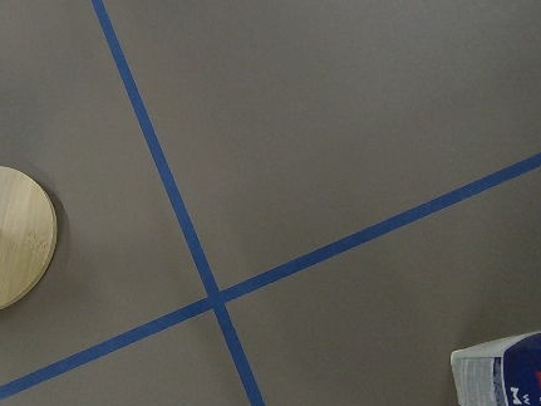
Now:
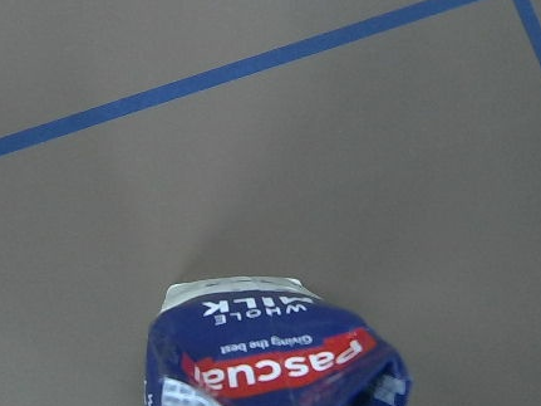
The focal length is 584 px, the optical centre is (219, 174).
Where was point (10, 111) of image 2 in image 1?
[312, 234]
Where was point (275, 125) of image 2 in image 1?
[505, 227]
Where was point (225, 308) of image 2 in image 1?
out of view
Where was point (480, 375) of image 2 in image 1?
out of view
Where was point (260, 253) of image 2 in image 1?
[514, 322]
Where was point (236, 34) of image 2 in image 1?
[463, 166]
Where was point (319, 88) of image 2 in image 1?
[532, 197]
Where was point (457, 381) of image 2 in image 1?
out of view
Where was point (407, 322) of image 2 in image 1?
out of view
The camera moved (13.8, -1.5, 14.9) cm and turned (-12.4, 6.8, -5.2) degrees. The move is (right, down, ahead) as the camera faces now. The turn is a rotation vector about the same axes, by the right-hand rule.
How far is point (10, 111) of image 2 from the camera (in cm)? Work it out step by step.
In image 1: (312, 234)
Lens distortion: small
Corrected for the turn = (312, 234) rotated by (12.4, -6.8, 5.2) degrees = (242, 112)
Parallax in x = 242 − 10 = 232 px
Pixels from centre = 242 − 219 = 23 px
Depth = (focal length × move right − pixels from centre × move ahead) ÷ parallax = (584 × 13.8 − 23 × 14.9) ÷ 232 = (8059.2 − 342.7) ÷ 232 = 7716.5 ÷ 232 = 33.3 cm
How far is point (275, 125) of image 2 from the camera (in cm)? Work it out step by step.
In image 1: (505, 227)
Lens distortion: small
Corrected for the turn = (505, 227) rotated by (12.4, -6.8, 5.2) degrees = (423, 122)
Parallax in x = 423 − 275 = 148 px
Pixels from centre = 423 − 219 = 204 px
Depth = (focal length × move right − pixels from centre × move ahead) ÷ parallax = (584 × 13.8 − 204 × 14.9) ÷ 148 = (8059.2 − 3039.6) ÷ 148 = 5019.6 ÷ 148 = 33.9 cm
